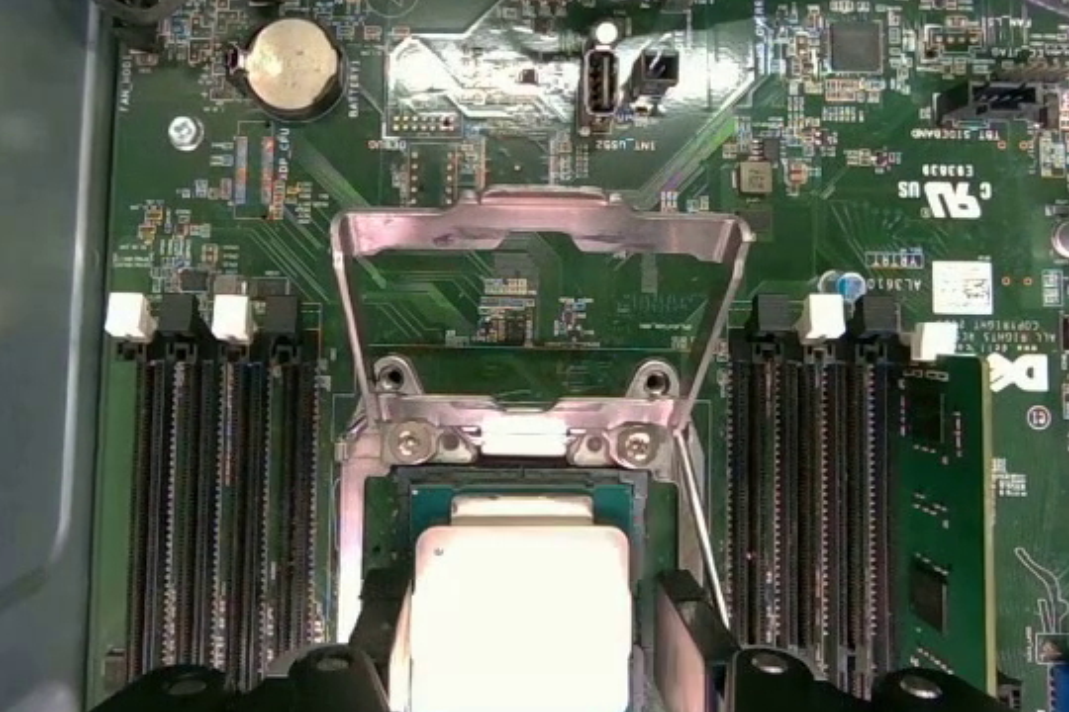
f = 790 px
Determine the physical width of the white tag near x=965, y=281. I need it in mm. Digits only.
13

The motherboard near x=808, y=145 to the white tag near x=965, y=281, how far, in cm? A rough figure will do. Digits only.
4

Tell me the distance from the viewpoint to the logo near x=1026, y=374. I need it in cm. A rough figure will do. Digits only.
17

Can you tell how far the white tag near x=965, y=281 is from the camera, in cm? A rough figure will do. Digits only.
17

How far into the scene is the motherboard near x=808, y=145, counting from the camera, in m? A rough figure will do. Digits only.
0.17

